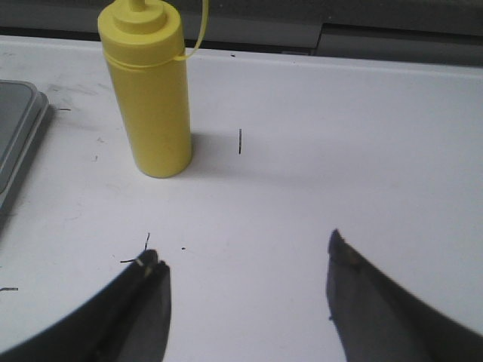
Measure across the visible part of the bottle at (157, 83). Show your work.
Physical size ~ 5.8 cm
Opposite edges: (116, 95), (185, 76)
Apparent size = sqrt((185 - 116)**2 + (95 - 76)**2) = 72 px
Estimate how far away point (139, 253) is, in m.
0.342
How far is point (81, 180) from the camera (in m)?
0.382
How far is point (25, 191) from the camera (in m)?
0.369
